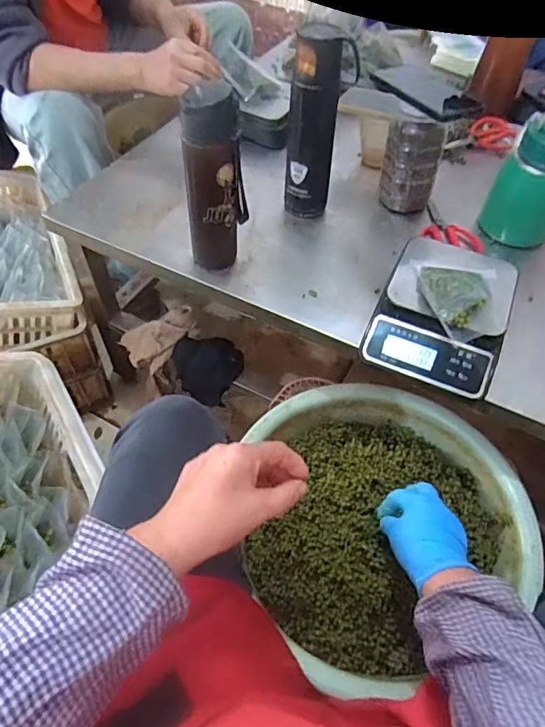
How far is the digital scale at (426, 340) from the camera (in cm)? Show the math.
Endpoints: (467, 249), (419, 381)
True size ≈ 17.5 cm
Apparent size = sqrt((467 - 419)^2 + (381 - 249)^2) = 140 px
Focal length ≈ 490 px
Depth = focal length * true size / apparent size = 490 * 17.5 / 140 = 61.2 cm
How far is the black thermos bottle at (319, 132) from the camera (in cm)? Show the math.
Endpoints: (332, 25), (309, 218)
True size ≈ 27.5 cm
Apparent size = sqrt((332 - 309)^2 + (218 - 25)^2) = 194 px
Depth = focal length * true size / apparent size = 490 * 27.5 / 194 = 69.5 cm
